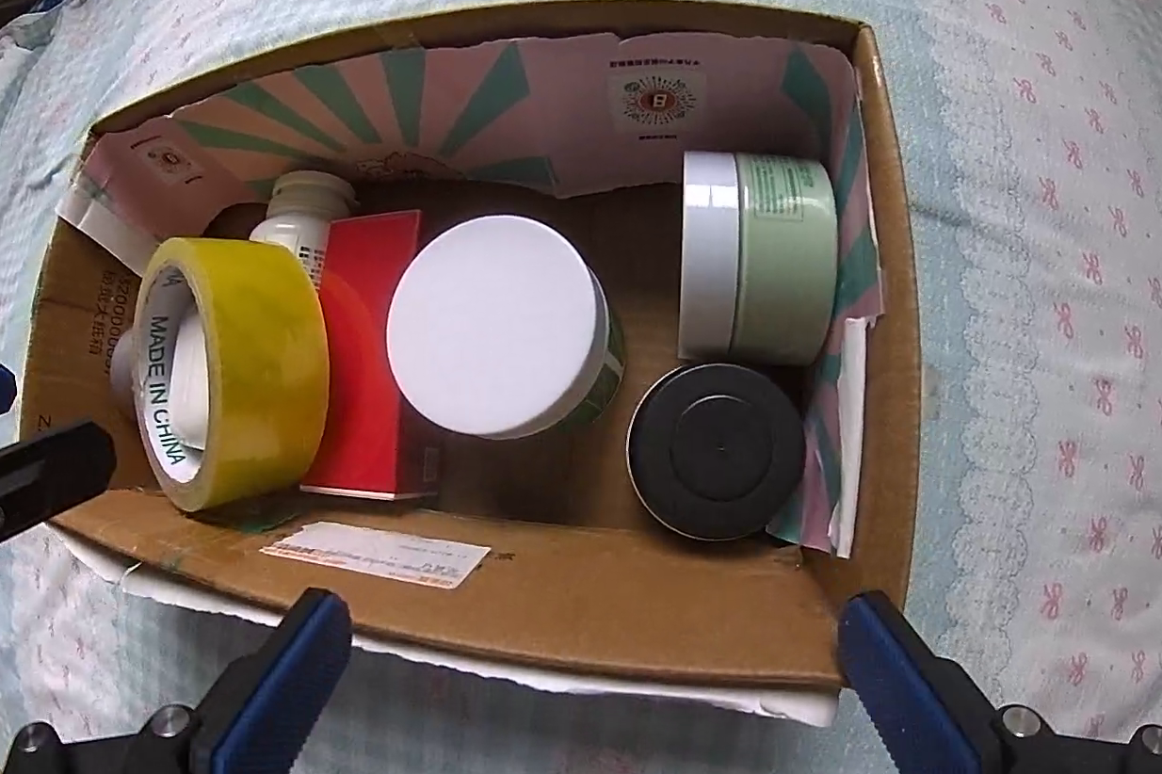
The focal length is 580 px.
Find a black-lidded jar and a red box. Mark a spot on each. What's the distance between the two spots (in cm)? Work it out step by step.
Black-lidded jar: pixel (718, 439), depth ~ 16.1 cm
Red box: pixel (369, 392), depth ~ 18.7 cm
Offset across the image ~ 11.2 cm
Depth offset = 18.7 - 16.1 = 2.6 cm
Total distance = sqrt(offset across the image**2 + depth offset**2) = sqrt(11.2**2 + 2.6**2) = 11.5 cm
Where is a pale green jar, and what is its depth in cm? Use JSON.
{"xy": [765, 260], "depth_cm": 14.2}
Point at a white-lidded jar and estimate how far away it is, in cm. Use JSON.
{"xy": [496, 340], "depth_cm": 16.5}
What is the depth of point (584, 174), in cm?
19.9
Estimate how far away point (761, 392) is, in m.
0.159
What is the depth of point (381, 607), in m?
0.127
